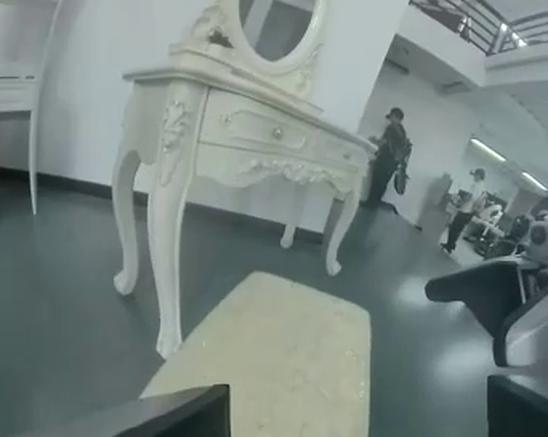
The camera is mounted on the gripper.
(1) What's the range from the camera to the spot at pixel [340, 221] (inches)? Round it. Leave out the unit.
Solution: 44
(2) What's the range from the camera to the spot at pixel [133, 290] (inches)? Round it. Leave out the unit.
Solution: 34
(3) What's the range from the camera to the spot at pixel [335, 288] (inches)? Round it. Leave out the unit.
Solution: 44
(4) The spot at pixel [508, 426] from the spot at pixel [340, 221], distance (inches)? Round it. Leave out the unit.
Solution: 44
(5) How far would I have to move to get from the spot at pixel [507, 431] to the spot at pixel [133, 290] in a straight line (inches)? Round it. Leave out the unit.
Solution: 40
